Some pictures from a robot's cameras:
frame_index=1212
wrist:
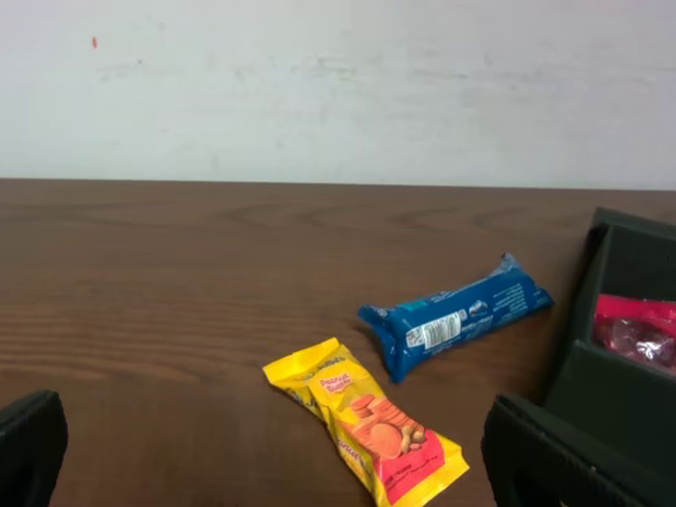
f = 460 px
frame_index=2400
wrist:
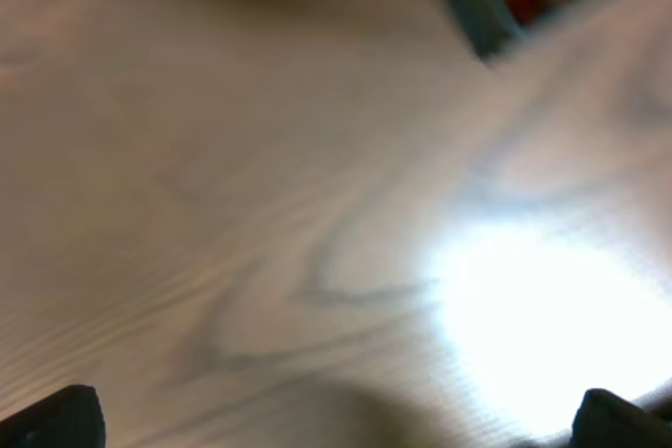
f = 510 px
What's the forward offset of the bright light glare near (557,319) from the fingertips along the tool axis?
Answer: The bright light glare near (557,319) is 178 millimeters ahead.
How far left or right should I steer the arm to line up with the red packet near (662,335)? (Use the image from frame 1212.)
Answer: Around 255 millimeters right.
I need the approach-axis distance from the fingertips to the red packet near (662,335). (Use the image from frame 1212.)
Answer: About 171 millimeters, forward only.
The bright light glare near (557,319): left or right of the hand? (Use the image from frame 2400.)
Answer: Right, judging by the image.
